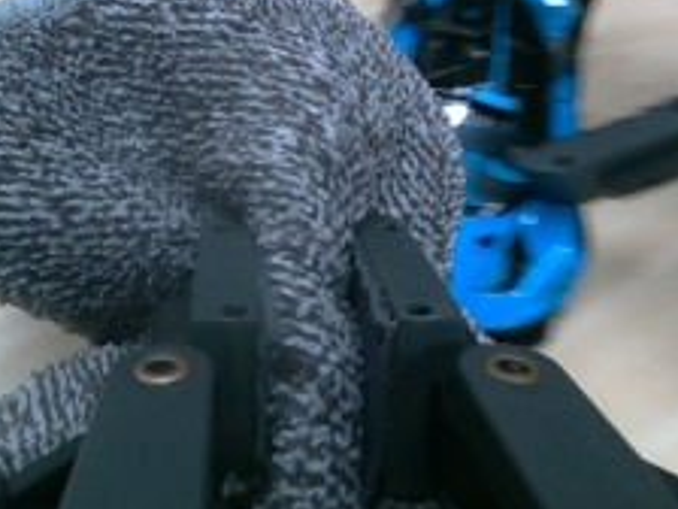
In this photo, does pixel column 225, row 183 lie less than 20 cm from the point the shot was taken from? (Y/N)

Y

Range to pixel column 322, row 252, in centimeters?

8.4 cm

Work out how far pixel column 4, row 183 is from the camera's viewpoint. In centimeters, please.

8.4 cm

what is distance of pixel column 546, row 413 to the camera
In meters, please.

0.066 m

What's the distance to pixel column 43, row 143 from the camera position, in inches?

3.3 in

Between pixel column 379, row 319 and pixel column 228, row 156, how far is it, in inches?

1.2 in

